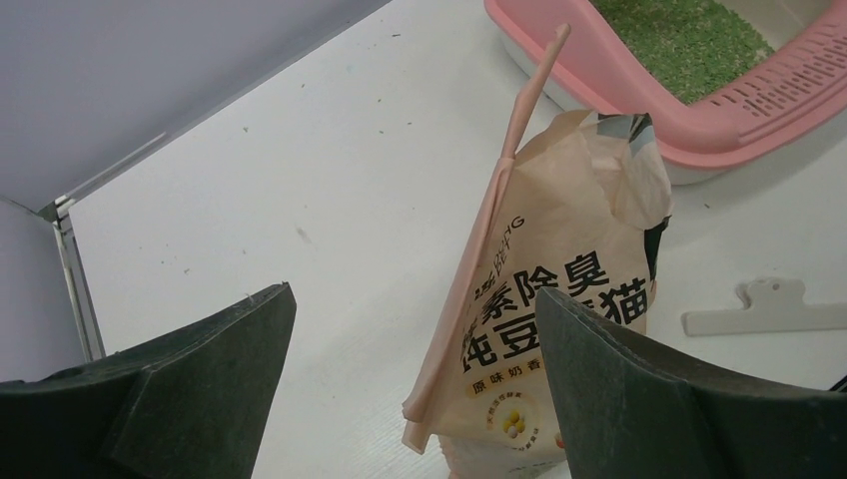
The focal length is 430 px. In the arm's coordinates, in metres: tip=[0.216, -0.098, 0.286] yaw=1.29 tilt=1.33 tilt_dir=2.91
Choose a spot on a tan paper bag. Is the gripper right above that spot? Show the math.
Tan paper bag: at (574, 212)
Spot straight below the gripper: (485, 389)
Gap right in the image ≈ 0.065 m
Gap up in the image ≈ 0.054 m
Image right, in the arm's axes = (cos(yaw), sin(yaw)) = (cos(1.29), sin(1.29)) = (0.277, 0.961)
Image up, in the arm's axes = (-sin(yaw), cos(yaw)) = (-0.961, 0.277)
Move = gap right × image right + gap up × image up = 0.065 × (0.277, 0.961) + 0.054 × (-0.961, 0.277) = (-0.034, 0.077) m
Goal = tip + move = (0.216, -0.098) + (-0.034, 0.077) = (0.182, -0.021) m
Length of the move = √((-0.034)² + 0.077²) = 0.084 m
Lined up (within 0.02 m)? 0.084 ≥ 0.02, so no
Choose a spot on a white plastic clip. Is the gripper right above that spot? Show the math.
White plastic clip: at (774, 313)
Spot straight below the gripper: (485, 389)
Gap right in the image ≈ 0.253 m
Gap up in the image ≈ 0.057 m
Image right, in the arm's axes = (cos(yaw), sin(yaw)) = (cos(1.29), sin(1.29)) = (0.277, 0.961)
Image up, in the arm's axes = (-sin(yaw), cos(yaw)) = (-0.961, 0.277)
Move = gap right × image right + gap up × image up = 0.253 × (0.277, 0.961) + 0.057 × (-0.961, 0.277) = (0.015, 0.259) m
Goal = tip + move = (0.216, -0.098) + (0.015, 0.259) = (0.231, 0.161) m
Length of the move = √(0.015² + 0.259²) = 0.259 m
Lined up (within 0.02 m)? 0.259 ≥ 0.02, so no
